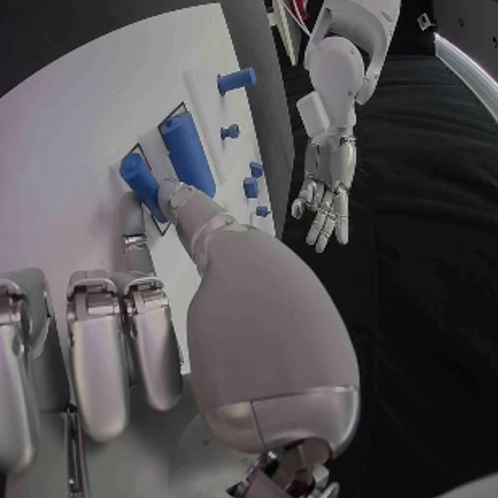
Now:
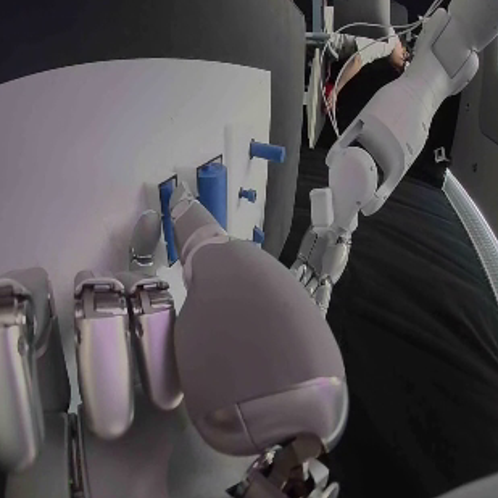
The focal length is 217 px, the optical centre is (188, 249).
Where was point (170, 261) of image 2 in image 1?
[160, 229]
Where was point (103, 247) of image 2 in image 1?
[90, 238]
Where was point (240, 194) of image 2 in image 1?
[223, 135]
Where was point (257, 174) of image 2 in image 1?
[235, 108]
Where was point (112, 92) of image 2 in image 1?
[52, 95]
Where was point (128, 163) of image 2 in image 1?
[89, 150]
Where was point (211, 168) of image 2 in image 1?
[175, 119]
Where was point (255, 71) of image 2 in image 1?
[200, 8]
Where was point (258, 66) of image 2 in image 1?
[203, 3]
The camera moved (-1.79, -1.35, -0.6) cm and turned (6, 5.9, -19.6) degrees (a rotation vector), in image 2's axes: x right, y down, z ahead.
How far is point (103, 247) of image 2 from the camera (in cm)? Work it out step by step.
Match in image 1: (90, 238)
Lens distortion: too large to triangulate
Depth by eye: about 12.3 cm
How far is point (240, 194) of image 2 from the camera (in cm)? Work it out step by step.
Match in image 1: (223, 135)
Lens distortion: too large to triangulate
Depth by eye: about 24.8 cm
